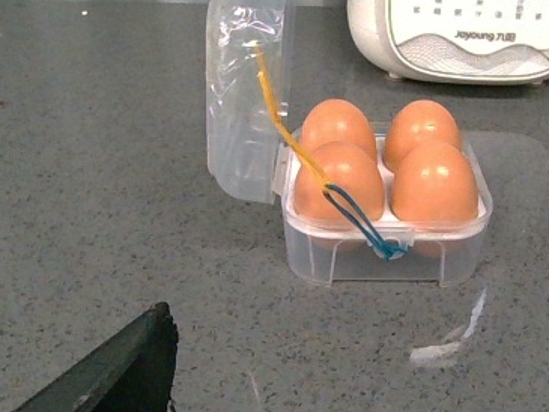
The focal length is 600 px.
(1) Please report the distance between the lens and the lid at (248, 14).
A: 22 cm
B: 49 cm
C: 10 cm
D: 5 cm
Solution: A
(2) Please say whether the egg at (421, 122) lies to the right of the robot's hand.
A: Yes
B: No
Solution: A
(3) Which way is the lid at (248, 14) from the gripper, left or right?
A: left
B: right
Solution: A
(4) how far is the egg at (421, 122) in front of gripper along the direction its pointing
A: 22 cm
B: 42 cm
Solution: A
(5) in gripper-cam coordinates, is the lid at (248, 14) an up move or a down move?
A: up
B: down
Solution: A
